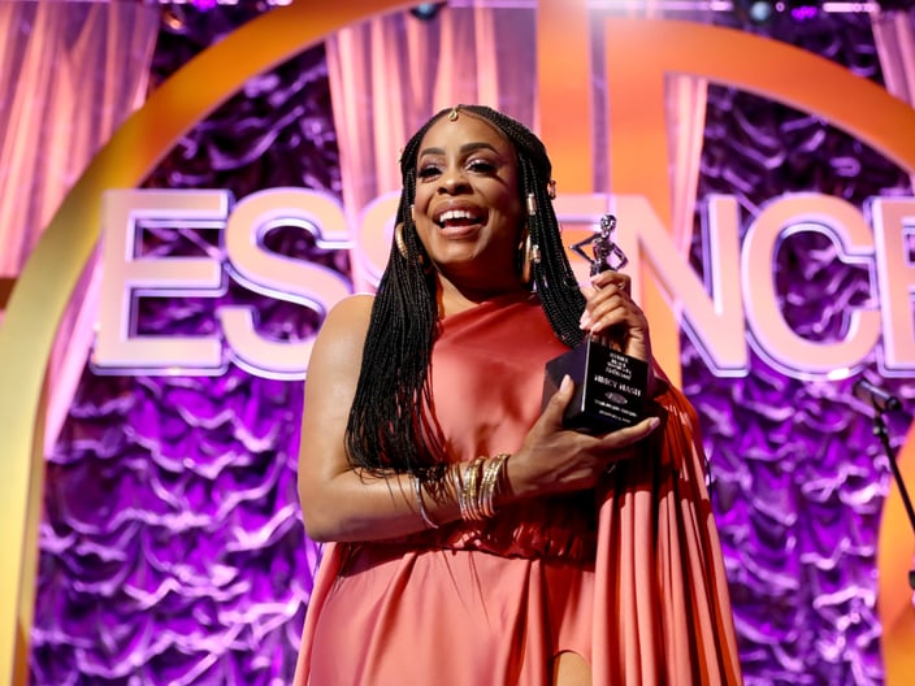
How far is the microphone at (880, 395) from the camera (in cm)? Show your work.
Edges: (854, 383), (898, 409)
Real size across the line of sight ~ 14.9 cm
Apparent size = sqrt((898 - 854)**2 + (409 - 383)**2) = 51 px
Focal length ~ 1120 px
Depth = focal length * real size / apparent size = 1120 * 14.9 / 51 = 327.2 cm
